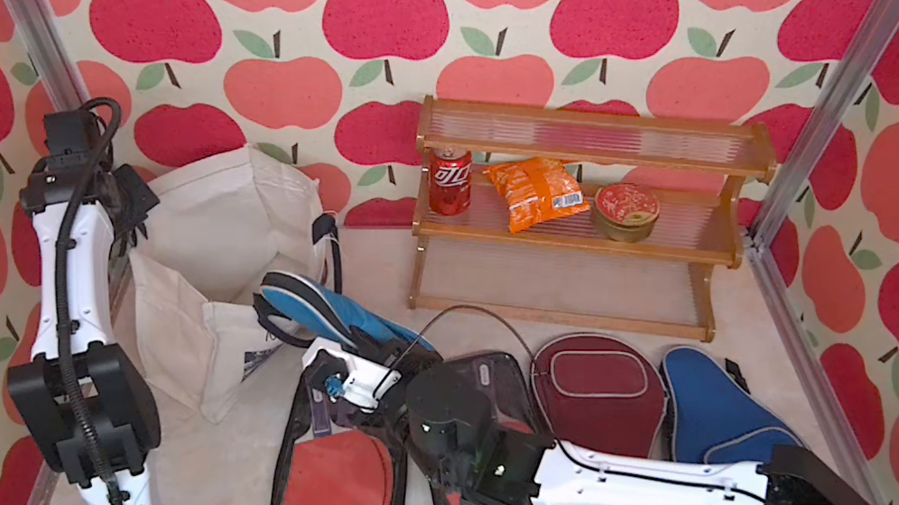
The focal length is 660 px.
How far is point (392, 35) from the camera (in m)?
0.99
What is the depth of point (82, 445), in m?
0.59
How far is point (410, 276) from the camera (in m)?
1.13
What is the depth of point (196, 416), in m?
0.98
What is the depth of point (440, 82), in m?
1.05
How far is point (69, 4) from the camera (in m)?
0.94
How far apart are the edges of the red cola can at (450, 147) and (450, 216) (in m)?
0.11
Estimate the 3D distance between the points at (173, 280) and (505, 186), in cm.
51.2
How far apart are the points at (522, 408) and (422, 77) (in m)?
0.54
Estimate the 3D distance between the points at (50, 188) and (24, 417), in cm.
24.0
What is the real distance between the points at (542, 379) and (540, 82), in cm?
46.9
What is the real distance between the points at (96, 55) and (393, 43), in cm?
44.7
